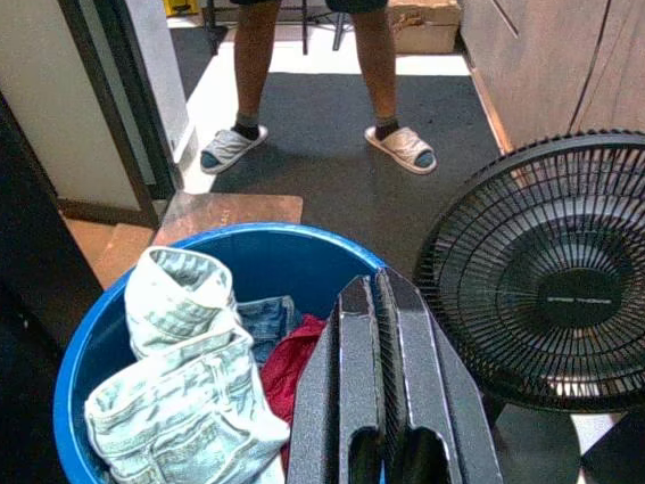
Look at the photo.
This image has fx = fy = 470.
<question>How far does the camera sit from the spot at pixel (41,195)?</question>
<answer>17.4 in, roughly.</answer>
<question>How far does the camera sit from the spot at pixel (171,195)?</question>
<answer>52.5 in, roughly.</answer>
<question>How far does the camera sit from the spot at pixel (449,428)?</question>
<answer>2.7 in, roughly.</answer>
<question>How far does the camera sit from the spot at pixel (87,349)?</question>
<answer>16.1 in, roughly.</answer>
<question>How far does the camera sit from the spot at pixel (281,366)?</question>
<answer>20.4 in, roughly.</answer>
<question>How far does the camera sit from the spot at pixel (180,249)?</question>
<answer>18.8 in, roughly.</answer>
